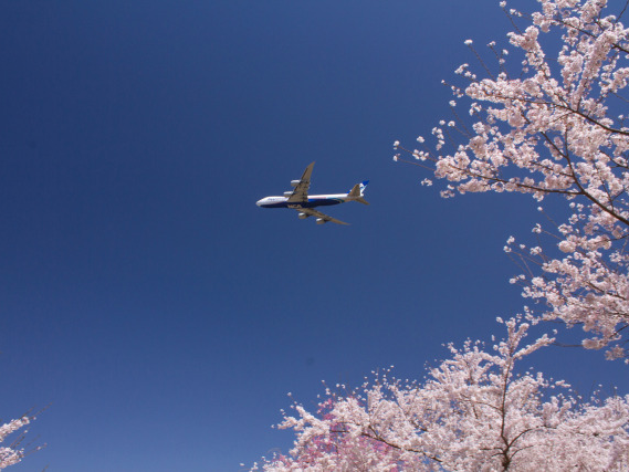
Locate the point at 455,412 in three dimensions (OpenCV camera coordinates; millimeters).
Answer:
(4471, 5641, 10291)

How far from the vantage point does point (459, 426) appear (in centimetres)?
772

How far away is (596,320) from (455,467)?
152 inches

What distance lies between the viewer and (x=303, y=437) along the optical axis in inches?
306

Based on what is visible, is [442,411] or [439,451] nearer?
[439,451]

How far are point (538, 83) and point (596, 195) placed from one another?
2160mm

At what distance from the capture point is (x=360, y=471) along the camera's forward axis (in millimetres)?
8728

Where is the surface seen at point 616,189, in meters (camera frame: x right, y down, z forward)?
(5.21, -0.80, 5.74)

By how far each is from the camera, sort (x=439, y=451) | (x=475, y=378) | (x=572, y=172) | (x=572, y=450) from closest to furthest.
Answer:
(x=572, y=172) → (x=439, y=451) → (x=572, y=450) → (x=475, y=378)

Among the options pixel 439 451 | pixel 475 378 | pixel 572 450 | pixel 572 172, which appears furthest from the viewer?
pixel 475 378

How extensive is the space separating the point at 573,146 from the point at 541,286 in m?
2.99

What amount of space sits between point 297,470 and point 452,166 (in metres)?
8.26

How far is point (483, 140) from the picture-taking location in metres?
5.10

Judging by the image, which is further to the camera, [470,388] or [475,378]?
[475,378]

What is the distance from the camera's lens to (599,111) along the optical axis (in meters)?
4.98

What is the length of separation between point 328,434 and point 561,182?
802 cm

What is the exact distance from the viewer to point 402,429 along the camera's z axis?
793 cm

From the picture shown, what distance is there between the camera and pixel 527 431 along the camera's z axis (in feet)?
24.6

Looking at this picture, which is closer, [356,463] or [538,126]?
[538,126]

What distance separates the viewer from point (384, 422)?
810 centimetres

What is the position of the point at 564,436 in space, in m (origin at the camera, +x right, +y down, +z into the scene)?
(5.40, 4.35, 7.13)

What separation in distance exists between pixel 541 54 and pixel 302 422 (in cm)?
947

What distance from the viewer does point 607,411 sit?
6815mm
